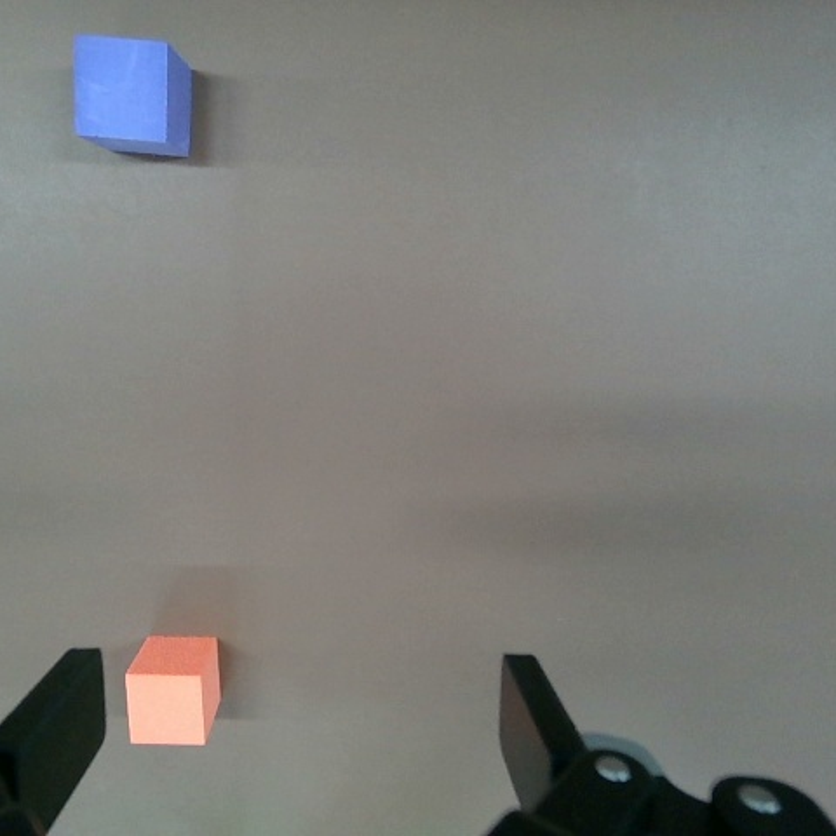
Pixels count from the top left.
fingers-to-blue block vertical offset, tool frame: Up: 9.5 inches
the blue block distance to camera: 16.8 inches
TCP lateral offset to the blue block: Left: 5.0 inches
